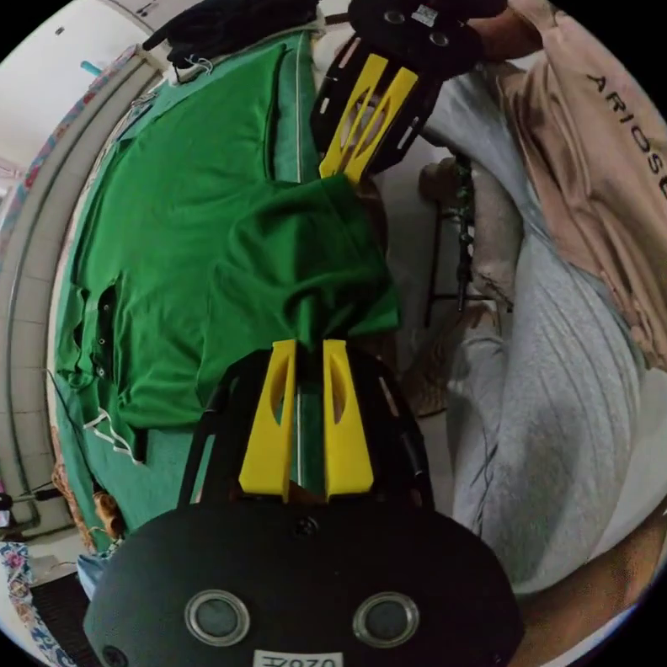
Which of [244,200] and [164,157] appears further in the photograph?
[164,157]

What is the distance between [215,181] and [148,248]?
0.523ft

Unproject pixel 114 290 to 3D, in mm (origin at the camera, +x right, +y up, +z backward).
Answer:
(-396, 87, -312)

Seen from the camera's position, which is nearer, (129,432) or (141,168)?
(129,432)

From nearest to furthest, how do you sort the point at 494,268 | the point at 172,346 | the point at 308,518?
the point at 308,518
the point at 172,346
the point at 494,268

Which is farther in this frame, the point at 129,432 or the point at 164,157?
the point at 164,157

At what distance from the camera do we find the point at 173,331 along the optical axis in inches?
9.98

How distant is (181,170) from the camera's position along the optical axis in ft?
1.03

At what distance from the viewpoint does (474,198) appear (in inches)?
13.39

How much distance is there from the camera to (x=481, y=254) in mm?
327

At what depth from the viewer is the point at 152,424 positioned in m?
0.24

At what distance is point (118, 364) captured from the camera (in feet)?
0.90

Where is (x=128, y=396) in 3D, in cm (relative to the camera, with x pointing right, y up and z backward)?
(-30.0, -8.9, -25.6)

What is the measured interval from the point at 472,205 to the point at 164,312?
1.704 ft

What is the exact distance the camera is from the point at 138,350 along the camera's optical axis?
0.887 feet

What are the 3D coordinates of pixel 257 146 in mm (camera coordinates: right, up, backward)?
(-102, 269, -268)

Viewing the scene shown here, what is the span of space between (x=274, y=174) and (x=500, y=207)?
1.174 ft

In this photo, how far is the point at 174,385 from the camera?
0.778 feet

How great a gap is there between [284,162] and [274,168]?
0.55 inches

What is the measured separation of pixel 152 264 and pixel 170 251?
4.5cm

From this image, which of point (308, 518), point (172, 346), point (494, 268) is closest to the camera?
point (308, 518)

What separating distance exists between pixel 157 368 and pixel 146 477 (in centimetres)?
20.4

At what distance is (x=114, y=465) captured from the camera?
286mm
